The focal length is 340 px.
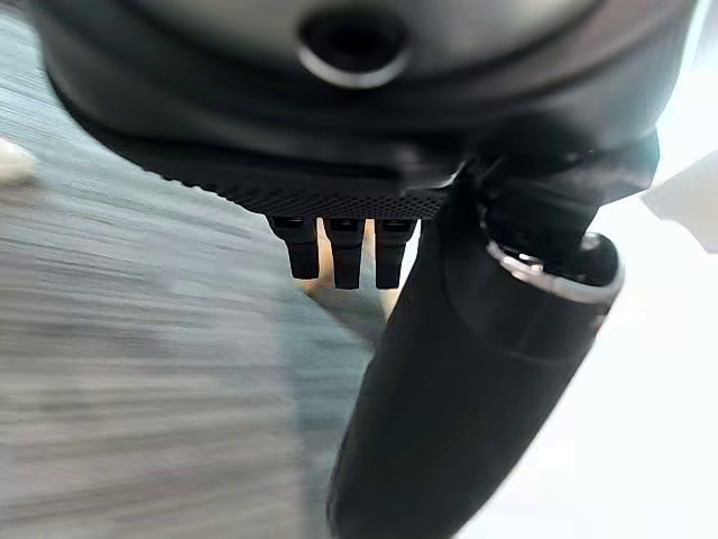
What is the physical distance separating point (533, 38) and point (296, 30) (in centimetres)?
3.0

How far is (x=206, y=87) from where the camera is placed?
47 mm

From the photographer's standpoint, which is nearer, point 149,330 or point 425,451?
point 425,451

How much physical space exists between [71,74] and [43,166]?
0.885m

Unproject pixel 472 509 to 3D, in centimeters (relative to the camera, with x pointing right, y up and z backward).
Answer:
(2.4, -5.6, -8.4)

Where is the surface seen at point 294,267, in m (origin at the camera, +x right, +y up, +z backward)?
(-0.037, 0.007, -0.154)

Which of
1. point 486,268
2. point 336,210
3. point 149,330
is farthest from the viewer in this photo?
point 149,330

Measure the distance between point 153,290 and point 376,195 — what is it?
726 mm

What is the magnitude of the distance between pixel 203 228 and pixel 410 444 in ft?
2.755

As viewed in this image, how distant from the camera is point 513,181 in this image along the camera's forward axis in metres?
0.061

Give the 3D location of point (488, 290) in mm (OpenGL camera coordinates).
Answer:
(20, -1, -60)

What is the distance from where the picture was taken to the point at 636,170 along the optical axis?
6.0 centimetres

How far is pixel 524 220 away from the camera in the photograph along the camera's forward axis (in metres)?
0.063

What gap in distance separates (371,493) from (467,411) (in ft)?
0.121

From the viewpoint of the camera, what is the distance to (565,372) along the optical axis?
2.58 inches

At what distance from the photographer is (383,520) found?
87mm

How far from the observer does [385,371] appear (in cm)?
7.9

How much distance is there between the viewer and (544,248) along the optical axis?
0.206 feet

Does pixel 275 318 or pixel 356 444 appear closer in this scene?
pixel 356 444

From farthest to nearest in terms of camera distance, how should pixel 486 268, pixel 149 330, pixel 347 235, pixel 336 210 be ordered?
1. pixel 149 330
2. pixel 347 235
3. pixel 336 210
4. pixel 486 268

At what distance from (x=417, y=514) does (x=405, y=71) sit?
0.305 feet

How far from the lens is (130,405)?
21.49 inches

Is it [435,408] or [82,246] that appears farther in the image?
[82,246]
